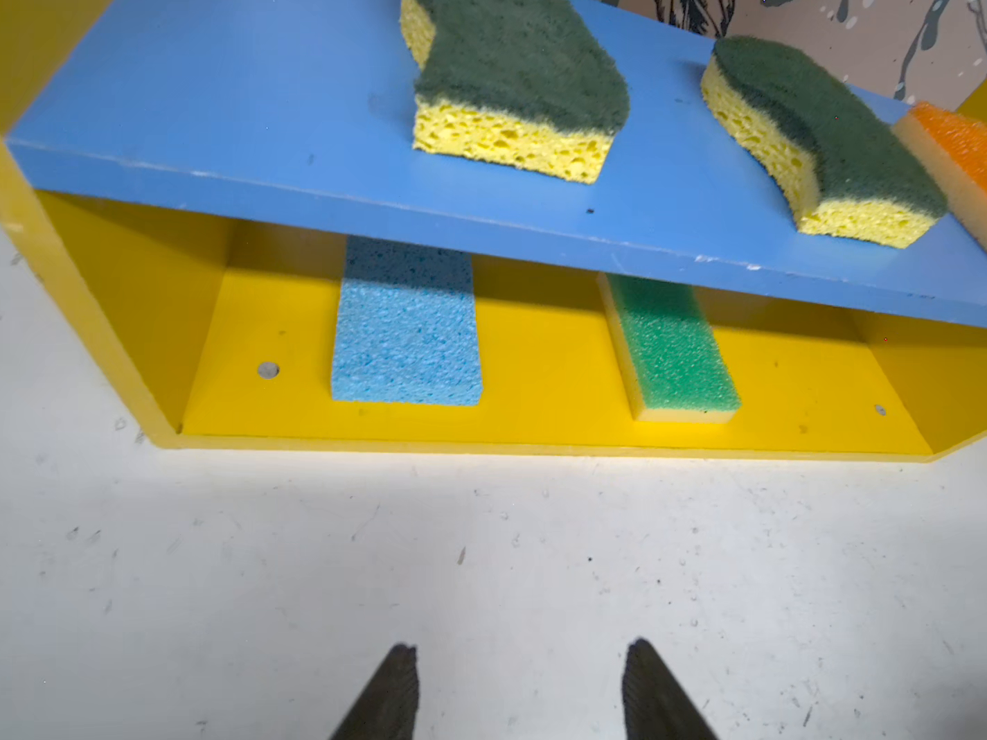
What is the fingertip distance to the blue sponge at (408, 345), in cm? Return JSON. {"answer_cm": 18.3}
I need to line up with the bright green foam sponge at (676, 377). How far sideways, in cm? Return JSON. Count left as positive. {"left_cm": -10.0}
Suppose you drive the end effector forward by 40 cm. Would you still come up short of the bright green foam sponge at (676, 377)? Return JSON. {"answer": false}
